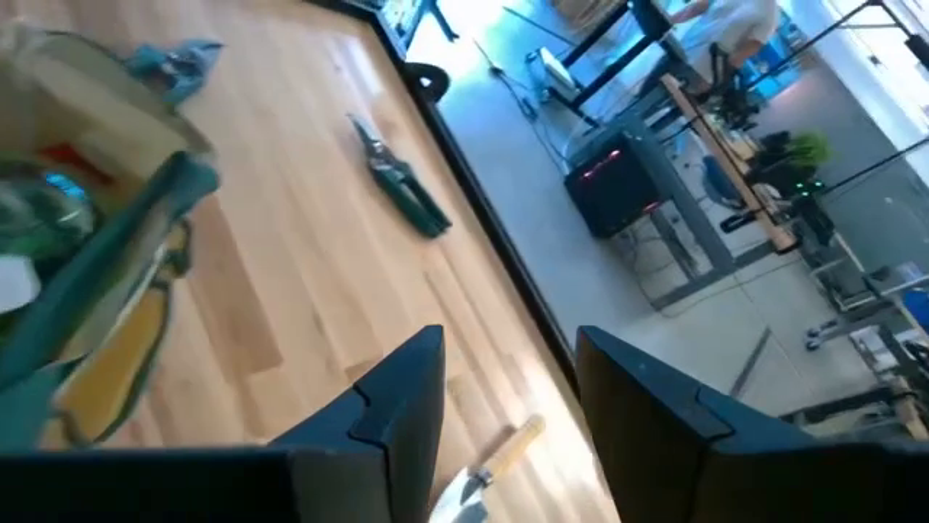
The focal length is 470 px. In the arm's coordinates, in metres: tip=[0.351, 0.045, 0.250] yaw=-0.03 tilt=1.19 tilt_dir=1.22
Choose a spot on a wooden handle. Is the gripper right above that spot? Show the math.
Wooden handle: pixel (511, 451)
Where the gripper would land: below the image
Offset right in the image ~ 0.245 m
Offset up in the image ~ 0.102 m
Image right, in the arm's axes = (cos(yaw), sin(yaw)) = (cos(-0.03), sin(-0.03)) = (1.000, -0.030)
Image up, in the arm's axes = (-sin(yaw), cos(yaw)) = (0.030, 1.000)
Move = offset right * image right + offset up * image up = 0.245 * (1.000, -0.030) + 0.102 * (0.030, 1.000) = (0.248, 0.095) m
Target = tip + move = (0.351, 0.045) + (0.248, 0.095) = (0.599, 0.140) m
Distance to move = sqrt(0.248**2 + 0.095**2) = 0.266 m
Lined up (within 0.02 m)? 0.266 >= 0.02, so no
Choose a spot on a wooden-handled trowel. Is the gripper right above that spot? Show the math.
Wooden-handled trowel: pixel (459, 501)
Where the gripper would land: below the image
Offset right in the image ~ 0.179 m
Offset up in the image ~ 0.045 m
Image right, in the arm's axes = (cos(yaw), sin(yaw)) = (cos(-0.03), sin(-0.03)) = (1.000, -0.030)
Image up, in the arm's axes = (-sin(yaw), cos(yaw)) = (0.030, 1.000)
Move = offset right * image right + offset up * image up = 0.179 * (1.000, -0.030) + 0.045 * (0.030, 1.000) = (0.180, 0.040) m
Target = tip + move = (0.351, 0.045) + (0.180, 0.040) = (0.531, 0.085) m
Distance to move = sqrt(0.180**2 + 0.040**2) = 0.184 m
Lined up (within 0.02 m)? 0.184 >= 0.02, so no
